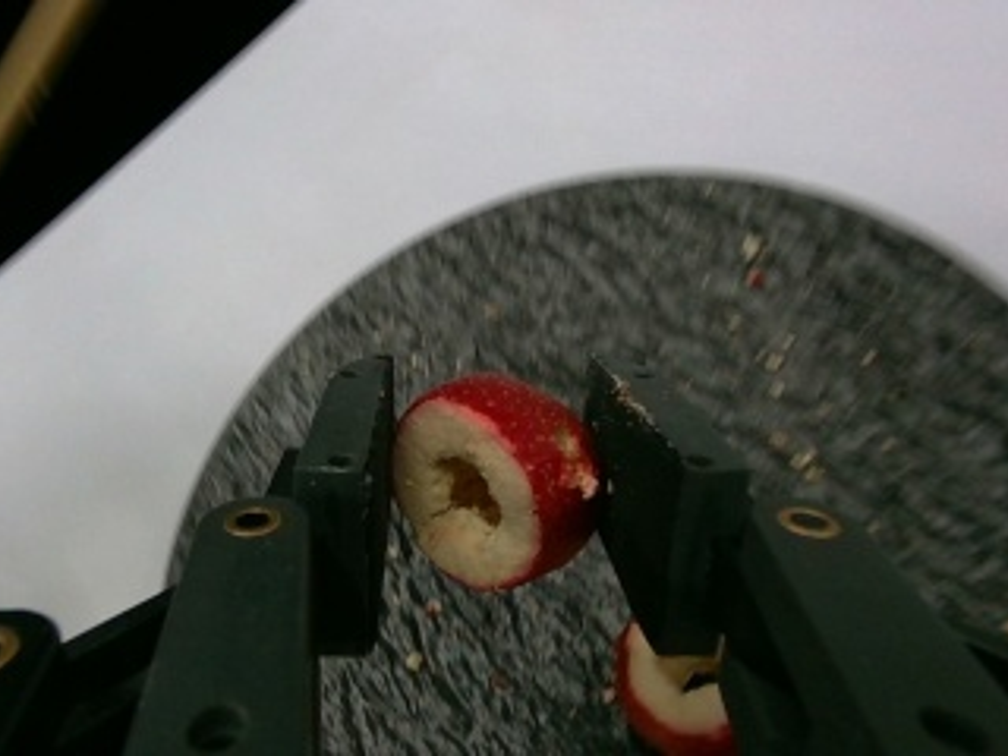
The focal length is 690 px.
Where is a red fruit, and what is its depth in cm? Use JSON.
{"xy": [492, 455], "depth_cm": 8.7}
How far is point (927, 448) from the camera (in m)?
0.131
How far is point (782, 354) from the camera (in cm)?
15.8
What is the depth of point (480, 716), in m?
0.144
